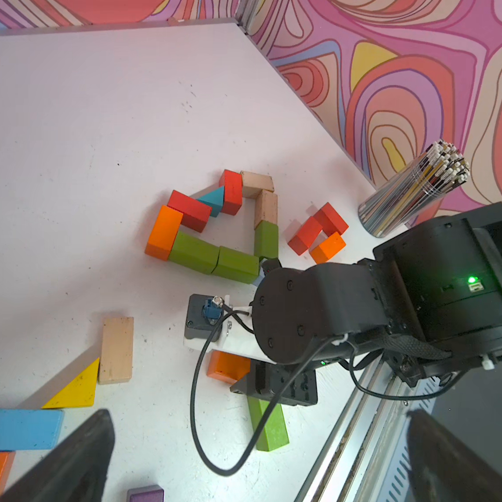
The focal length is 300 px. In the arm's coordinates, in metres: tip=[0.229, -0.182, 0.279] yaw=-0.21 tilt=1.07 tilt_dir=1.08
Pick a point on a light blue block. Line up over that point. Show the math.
Light blue block: pixel (7, 431)
Where the gripper would land: (140, 438)
Gap right in the image: about -0.110 m
Gap up in the image: about 0.004 m
Image right, in the arm's axes = (cos(yaw), sin(yaw)) = (cos(-0.21), sin(-0.21)) = (0.978, -0.208)
Image up, in the arm's axes = (-sin(yaw), cos(yaw)) = (0.208, 0.978)
Move = gap right * image right + gap up * image up = -0.110 * (0.978, -0.208) + 0.004 * (0.208, 0.978) = (-0.107, 0.027) m
New position = tip + move = (0.229, -0.182) + (-0.107, 0.027) = (0.122, -0.155) m
Length of the move = sqrt((-0.107)^2 + 0.027^2) = 0.110 m
Lined up before the move (within 0.02 m)? 0.110 >= 0.02, so no
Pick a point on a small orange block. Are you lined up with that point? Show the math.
Small orange block: pixel (332, 246)
Where the gripper would land: (140, 438)
Gap right in the image: about 0.262 m
Gap up in the image: about 0.269 m
Image right, in the arm's axes = (cos(yaw), sin(yaw)) = (cos(-0.21), sin(-0.21)) = (0.978, -0.208)
Image up, in the arm's axes = (-sin(yaw), cos(yaw)) = (0.208, 0.978)
Move = gap right * image right + gap up * image up = 0.262 * (0.978, -0.208) + 0.269 * (0.208, 0.978) = (0.312, 0.209) m
New position = tip + move = (0.229, -0.182) + (0.312, 0.209) = (0.541, 0.027) m
Length of the move = sqrt(0.312^2 + 0.209^2) = 0.376 m
Lined up (within 0.02 m)? 0.376 >= 0.02, so no
